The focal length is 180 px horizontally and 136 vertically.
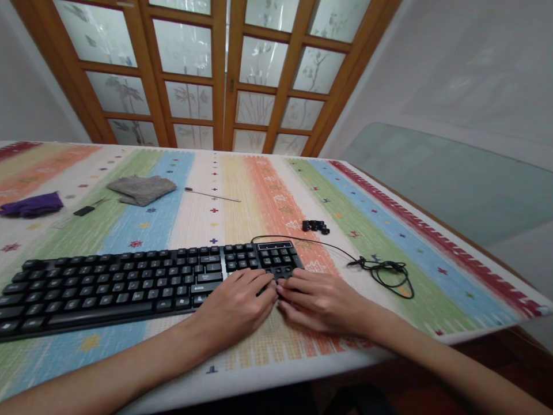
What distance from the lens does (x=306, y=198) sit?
1.910 ft

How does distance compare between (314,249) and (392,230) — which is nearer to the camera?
(314,249)

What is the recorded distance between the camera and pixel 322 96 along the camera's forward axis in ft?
6.123

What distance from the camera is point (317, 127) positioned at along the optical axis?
2122mm

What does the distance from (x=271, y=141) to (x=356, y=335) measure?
7.556ft

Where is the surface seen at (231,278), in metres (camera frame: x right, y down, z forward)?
(-0.065, 0.135, 0.249)

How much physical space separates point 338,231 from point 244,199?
273 mm

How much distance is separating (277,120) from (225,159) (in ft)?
5.341

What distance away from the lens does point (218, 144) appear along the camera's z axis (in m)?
2.069

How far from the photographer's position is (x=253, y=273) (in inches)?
10.47

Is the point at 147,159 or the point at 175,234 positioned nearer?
the point at 175,234

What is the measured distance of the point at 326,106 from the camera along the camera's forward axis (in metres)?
1.976

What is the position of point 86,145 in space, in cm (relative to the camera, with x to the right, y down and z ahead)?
(-71.9, -31.5, 58.0)

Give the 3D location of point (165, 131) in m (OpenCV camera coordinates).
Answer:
(-1.139, -1.041, 1.701)

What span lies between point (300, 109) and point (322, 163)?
1.503 meters

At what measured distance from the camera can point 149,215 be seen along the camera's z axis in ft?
1.233

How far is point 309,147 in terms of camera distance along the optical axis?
2320 mm

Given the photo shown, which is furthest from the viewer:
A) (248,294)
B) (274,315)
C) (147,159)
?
(147,159)

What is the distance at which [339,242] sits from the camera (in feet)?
1.460

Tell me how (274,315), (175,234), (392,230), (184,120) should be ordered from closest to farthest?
(274,315), (175,234), (392,230), (184,120)

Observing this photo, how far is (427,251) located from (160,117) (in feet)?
7.331

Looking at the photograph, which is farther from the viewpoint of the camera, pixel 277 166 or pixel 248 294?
pixel 277 166

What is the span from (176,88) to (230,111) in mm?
515
